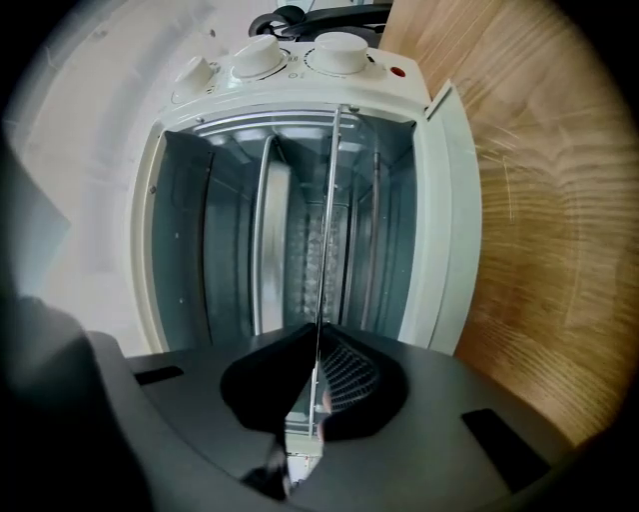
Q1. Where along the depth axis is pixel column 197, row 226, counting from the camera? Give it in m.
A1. Roughly 0.139 meters from the viewpoint.

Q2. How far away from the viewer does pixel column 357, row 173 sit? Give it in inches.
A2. Roughly 6.7 inches.

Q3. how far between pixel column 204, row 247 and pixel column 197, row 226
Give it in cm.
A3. It comes to 2.6 centimeters.

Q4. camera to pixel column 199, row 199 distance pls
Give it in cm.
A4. About 13.6 centimeters from the camera.

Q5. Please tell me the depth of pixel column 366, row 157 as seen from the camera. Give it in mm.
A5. 135 millimeters, roughly.

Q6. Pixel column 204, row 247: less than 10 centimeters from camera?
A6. No.

